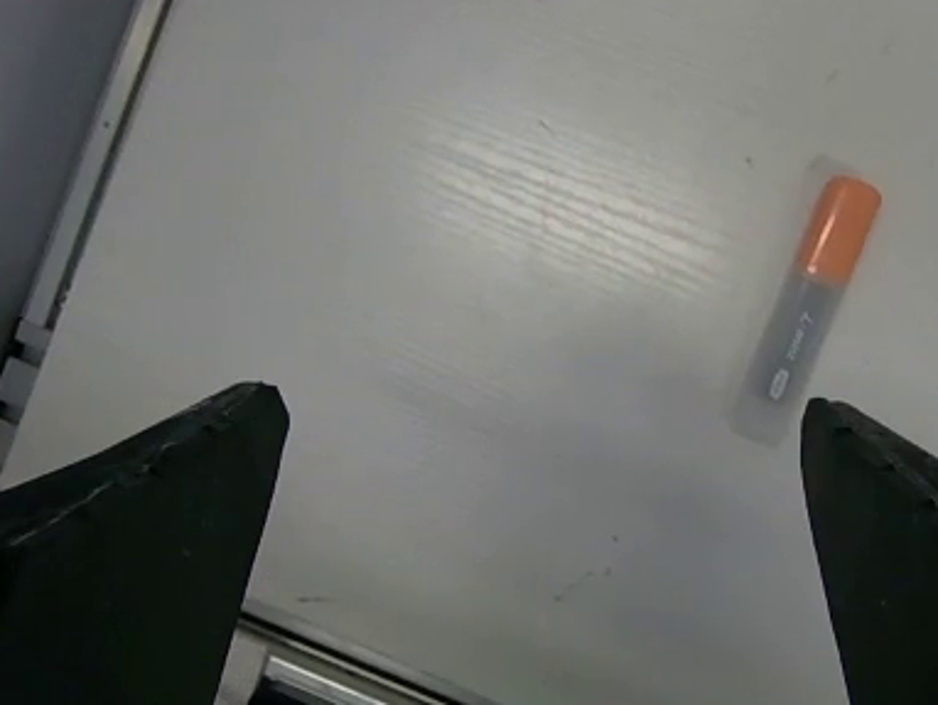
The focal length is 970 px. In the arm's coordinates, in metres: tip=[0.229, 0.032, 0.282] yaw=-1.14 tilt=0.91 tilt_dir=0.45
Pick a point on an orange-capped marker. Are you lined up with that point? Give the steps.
Orange-capped marker: pixel (845, 212)
Where the gripper would land, going straight down: (582, 361)
Gap right in the image ≈ 0.110 m
Gap up in the image ≈ 0.063 m
Image right, in the arm's axes = (cos(yaw), sin(yaw)) = (cos(-1.14), sin(-1.14)) = (0.418, -0.909)
Image up, in the arm's axes = (-sin(yaw), cos(yaw)) = (0.909, 0.418)
Move = gap right · image right + gap up · image up = 0.110 · (0.418, -0.909) + 0.063 · (0.909, 0.418) = (0.103, -0.074) m
Target = tip + move = (0.229, 0.032) + (0.103, -0.074) = (0.332, -0.042) m
Distance to move = √(0.103² + (-0.074)²) = 0.127 m
Lined up (within 0.02 m)? 0.127 ≥ 0.02, so no
